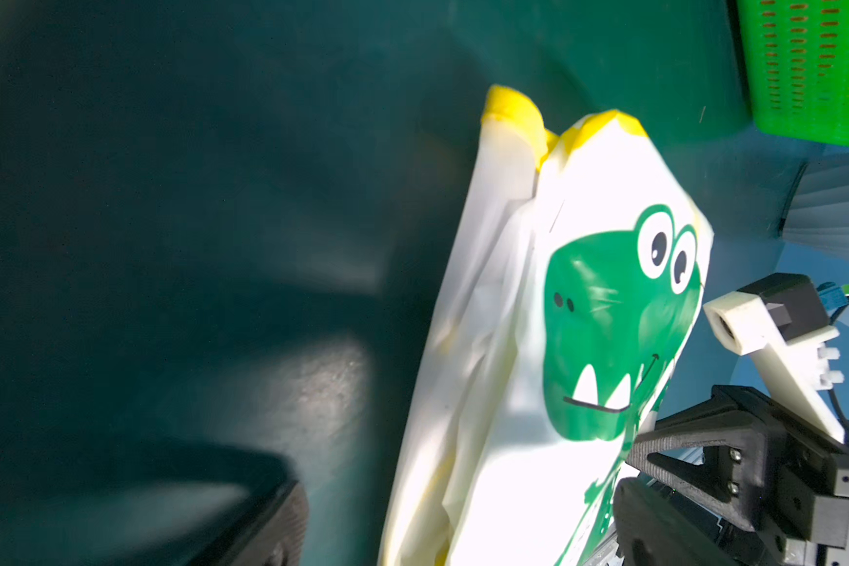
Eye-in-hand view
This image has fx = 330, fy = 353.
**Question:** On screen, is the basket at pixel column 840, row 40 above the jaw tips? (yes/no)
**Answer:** Yes.

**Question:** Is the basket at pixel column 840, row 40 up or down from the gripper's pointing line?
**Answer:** It's up.

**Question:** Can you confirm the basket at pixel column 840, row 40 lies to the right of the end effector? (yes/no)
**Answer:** yes

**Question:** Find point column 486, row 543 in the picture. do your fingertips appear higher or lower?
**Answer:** In the picture, the fingertips appear higher than point column 486, row 543.

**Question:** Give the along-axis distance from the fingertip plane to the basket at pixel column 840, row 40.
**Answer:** 5 in more.

